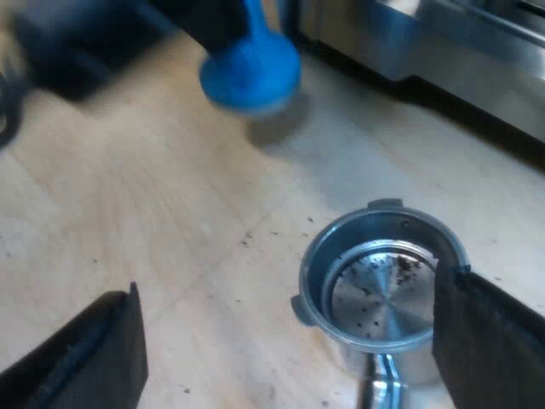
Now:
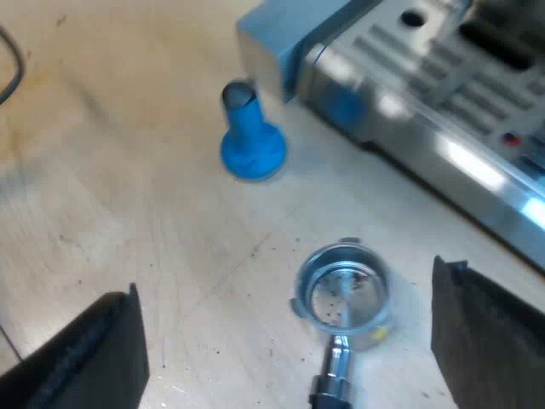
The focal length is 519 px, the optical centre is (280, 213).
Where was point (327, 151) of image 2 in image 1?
[349, 104]
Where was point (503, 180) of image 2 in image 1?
out of view
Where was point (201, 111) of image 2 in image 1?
[178, 64]
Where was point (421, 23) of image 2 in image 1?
out of view
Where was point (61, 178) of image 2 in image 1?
out of view
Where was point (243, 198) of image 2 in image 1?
[232, 168]
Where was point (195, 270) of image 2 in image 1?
[159, 267]
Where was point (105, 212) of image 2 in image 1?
[38, 193]
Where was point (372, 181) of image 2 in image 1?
[416, 139]
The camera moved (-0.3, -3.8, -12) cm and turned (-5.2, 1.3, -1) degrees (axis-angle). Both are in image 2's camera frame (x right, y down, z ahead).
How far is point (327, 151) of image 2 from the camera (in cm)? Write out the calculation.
Match in image 1: (349, 104)
Lens distortion: small
Without the rotation = (349, 104) rotated by (5.2, -1.3, 1) degrees = (341, 55)
Parallax in y = 55 − 151 = -96 px
Pixels from centre = 55 − 213 = -158 px
Depth = (focal length × move down − pixels from centre × move ahead) ÷ parallax = (519 × (-3.8) − (-158) × (-12)) ÷ (-96) = (-1972.2 − 1896) ÷ (-96) = -3868.2 ÷ (-96) = 40.3 cm
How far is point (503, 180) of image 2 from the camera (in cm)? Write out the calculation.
Match in image 1: out of view, so can't triangulate
Estimated depth ≈ 31.4 cm
